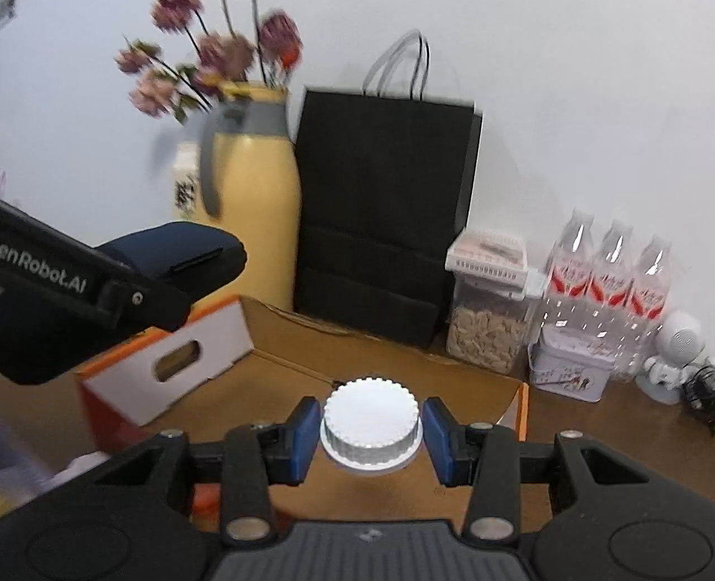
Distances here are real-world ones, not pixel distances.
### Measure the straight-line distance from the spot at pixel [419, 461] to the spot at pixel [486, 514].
312 mm

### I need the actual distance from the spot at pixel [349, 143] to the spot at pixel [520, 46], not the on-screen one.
295 mm

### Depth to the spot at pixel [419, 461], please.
346 mm

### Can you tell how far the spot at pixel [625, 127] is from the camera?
469 mm

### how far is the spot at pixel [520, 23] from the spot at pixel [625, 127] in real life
216 mm

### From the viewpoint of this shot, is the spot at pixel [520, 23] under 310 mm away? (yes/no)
no

